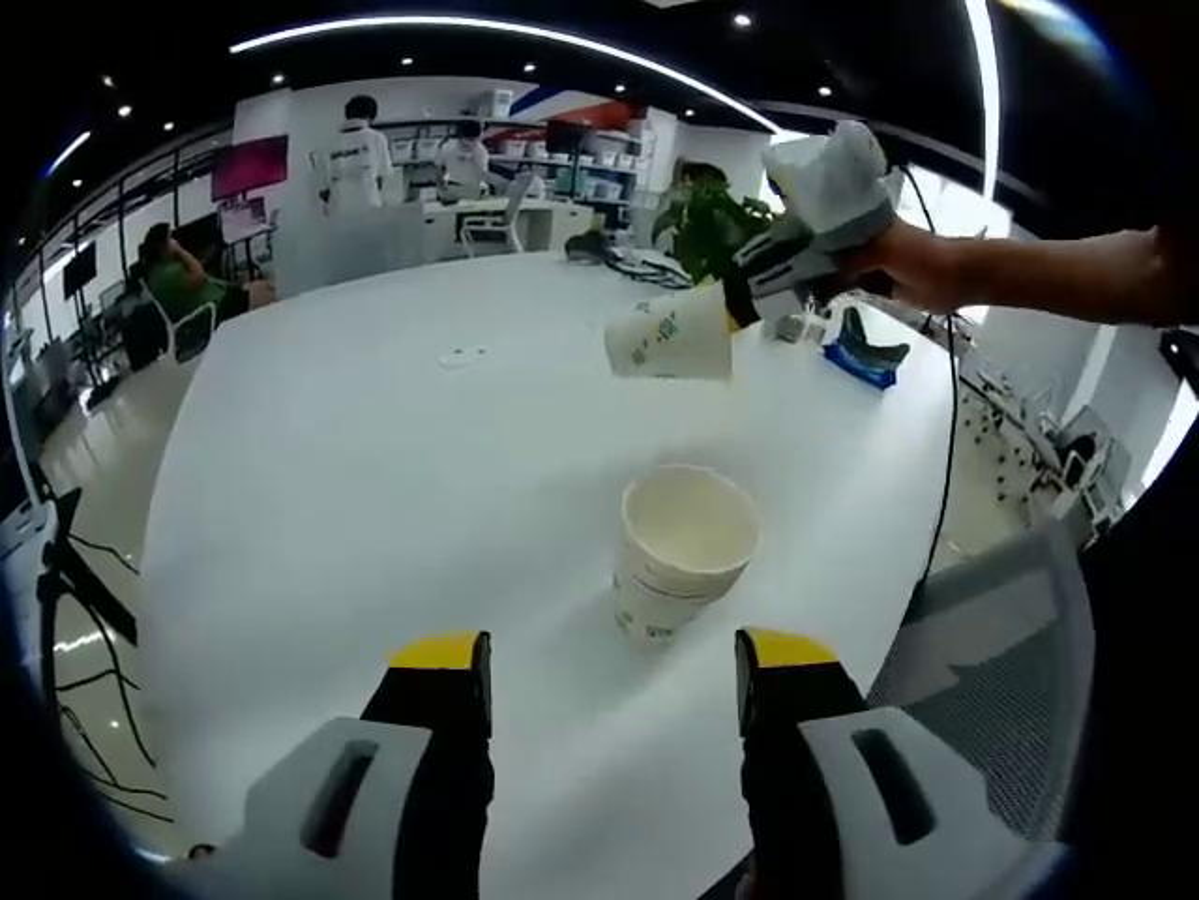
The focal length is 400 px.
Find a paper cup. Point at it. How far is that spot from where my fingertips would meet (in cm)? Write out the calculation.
Where the fingertips would meet: pixel (602, 600), depth ≈ 12.4 cm
Paper cup: pixel (671, 336), depth ≈ 25.0 cm
Ahead = object depth − fingertip depth = 25.0 − 12.4 = 12.6 cm
Right of the fingertips ≈ 4.3 cm
Down from the fingertips ≈ -12.3 cm
Total distance = √(ahead² + right² + down²) = √(12.6² + 4.3² + (-12.3)²) = 18.1 cm
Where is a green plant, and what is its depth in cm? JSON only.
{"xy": [714, 225], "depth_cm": 67.5}
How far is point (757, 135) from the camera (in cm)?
434.8
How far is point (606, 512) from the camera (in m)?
0.337
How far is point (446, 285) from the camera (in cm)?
76.8
